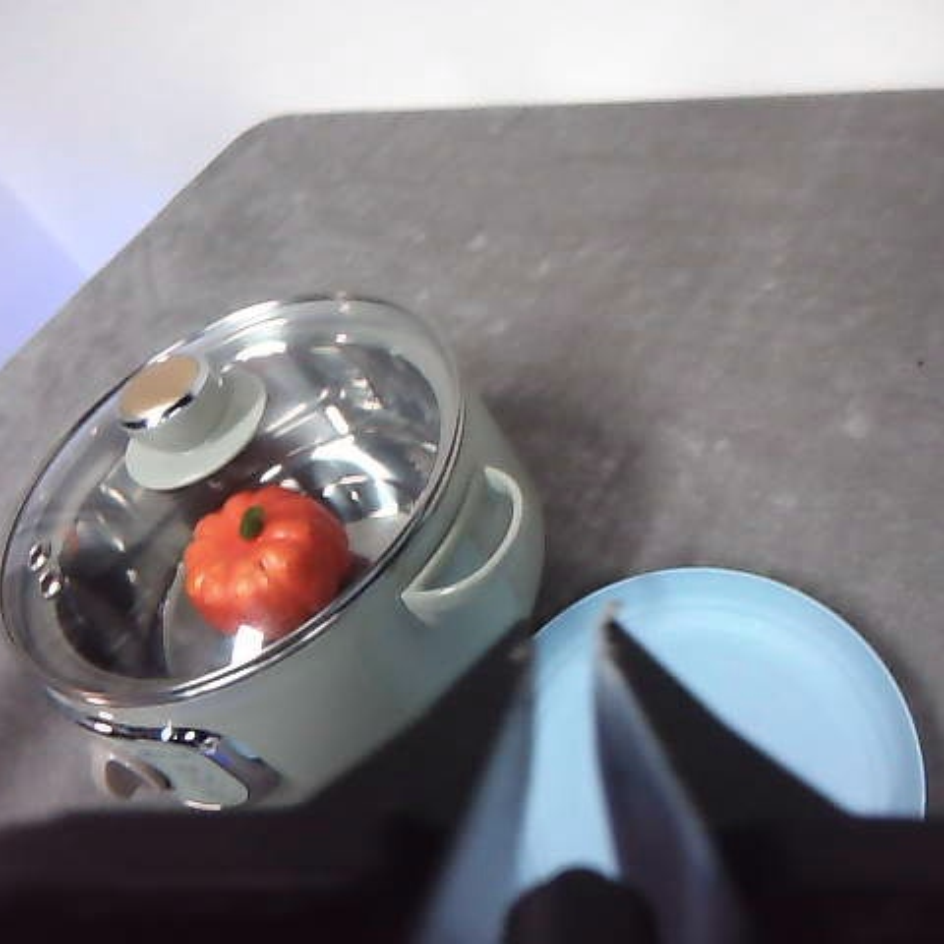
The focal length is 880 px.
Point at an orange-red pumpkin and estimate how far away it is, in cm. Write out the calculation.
Pixel: (264, 557)
Endpoints: (197, 612), (330, 511)
Size in pixels = √((330 − 197)² + (612 − 511)²) = 167 px
Real size ≈ 7.9 cm
Depth = focal length × real size / size in pixels = 880 × 7.9 / 167 = 41.6 cm
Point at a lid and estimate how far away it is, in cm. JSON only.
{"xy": [347, 394], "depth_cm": 50.5}
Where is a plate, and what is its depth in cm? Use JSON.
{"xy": [767, 689], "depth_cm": 41.9}
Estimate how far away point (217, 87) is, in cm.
104.6
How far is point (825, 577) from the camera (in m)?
0.453
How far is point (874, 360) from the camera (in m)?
0.532
